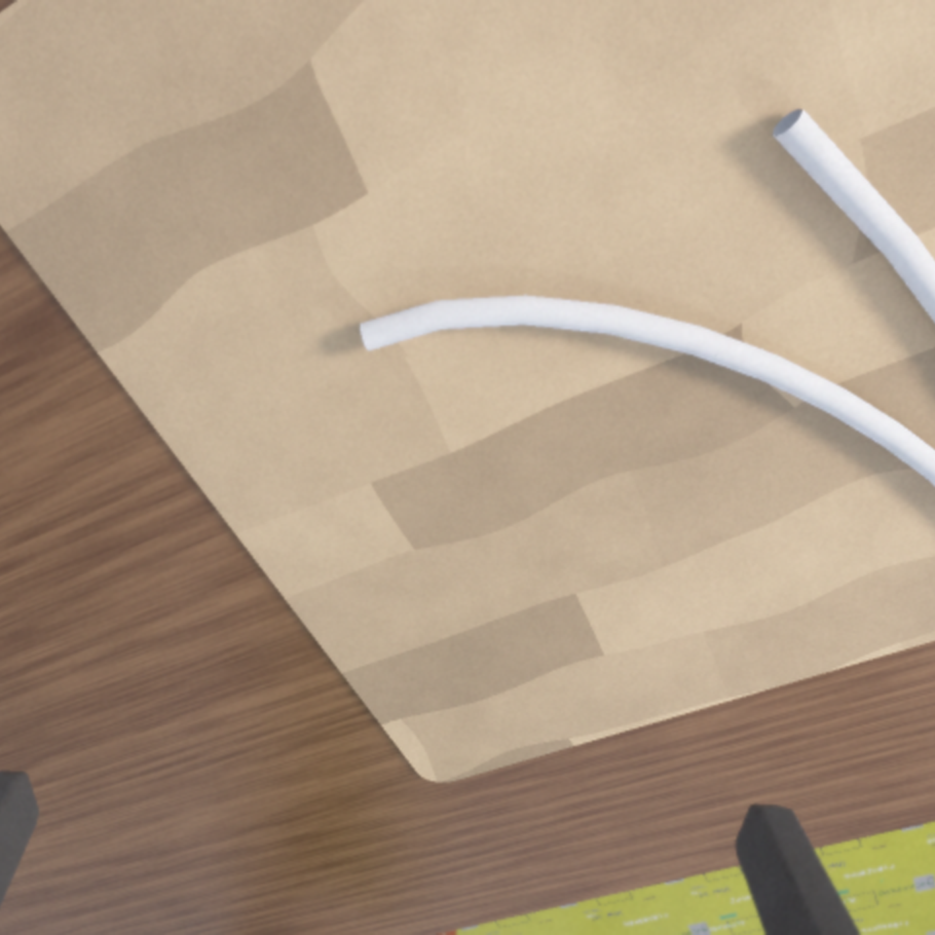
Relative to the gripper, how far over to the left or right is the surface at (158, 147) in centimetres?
4.8 to the left
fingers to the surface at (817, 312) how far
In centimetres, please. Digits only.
13.6
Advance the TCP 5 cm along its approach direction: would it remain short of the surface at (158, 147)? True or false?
true
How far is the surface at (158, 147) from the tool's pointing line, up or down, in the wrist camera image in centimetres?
8.2 up
